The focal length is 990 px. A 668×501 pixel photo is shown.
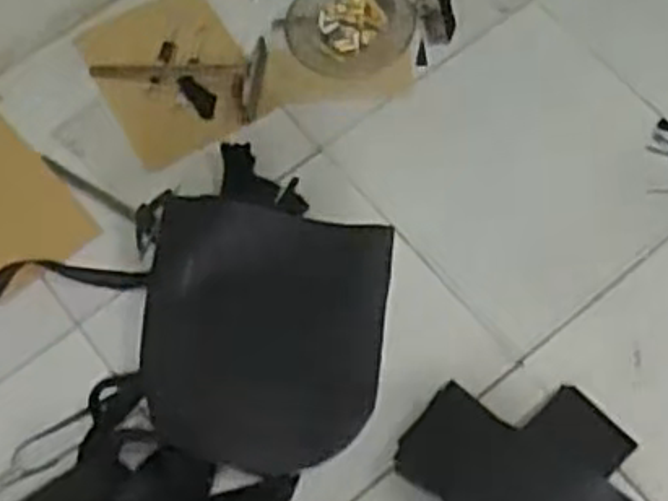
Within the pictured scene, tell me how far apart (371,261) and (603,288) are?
29.7 centimetres

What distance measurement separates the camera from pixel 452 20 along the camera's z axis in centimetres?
139.6

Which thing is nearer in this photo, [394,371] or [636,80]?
[394,371]

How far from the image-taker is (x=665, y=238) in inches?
49.84

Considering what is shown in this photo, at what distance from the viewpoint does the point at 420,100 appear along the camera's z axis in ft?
4.46

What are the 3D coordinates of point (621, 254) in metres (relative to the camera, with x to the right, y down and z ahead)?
(0.369, 0.005, 1.260)

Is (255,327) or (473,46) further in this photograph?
(473,46)

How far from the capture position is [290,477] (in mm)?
1183

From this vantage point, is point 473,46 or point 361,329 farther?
point 473,46

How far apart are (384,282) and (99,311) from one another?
14.12 inches

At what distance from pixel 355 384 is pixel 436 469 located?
0.480 feet

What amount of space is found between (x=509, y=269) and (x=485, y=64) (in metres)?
0.30

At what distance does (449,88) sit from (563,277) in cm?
30.7

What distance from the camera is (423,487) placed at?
1153mm

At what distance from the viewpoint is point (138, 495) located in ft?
3.82

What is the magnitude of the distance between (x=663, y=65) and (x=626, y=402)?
48.3 centimetres

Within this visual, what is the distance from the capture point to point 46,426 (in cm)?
119.9

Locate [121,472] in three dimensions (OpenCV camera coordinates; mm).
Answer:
(-249, 260, 1171)

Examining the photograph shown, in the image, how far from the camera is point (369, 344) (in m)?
1.24

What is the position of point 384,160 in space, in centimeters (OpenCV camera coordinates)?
(6.7, -12.0, 132.4)

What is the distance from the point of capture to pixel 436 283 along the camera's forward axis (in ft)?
4.14
